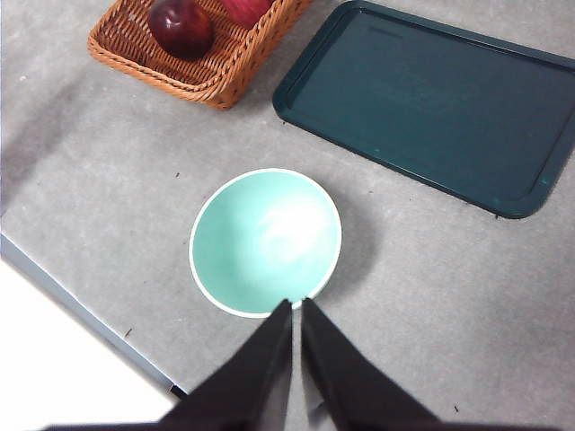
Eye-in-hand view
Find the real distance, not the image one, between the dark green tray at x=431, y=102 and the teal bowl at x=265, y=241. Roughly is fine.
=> My estimate is 0.20 m.
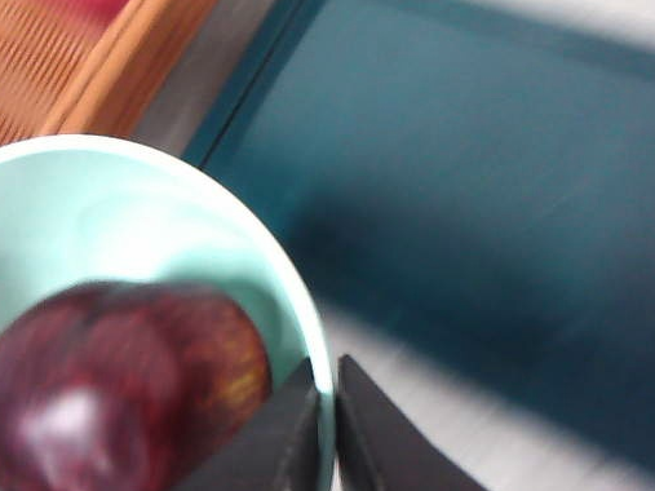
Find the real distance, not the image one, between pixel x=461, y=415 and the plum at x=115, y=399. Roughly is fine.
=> My estimate is 0.15 m.
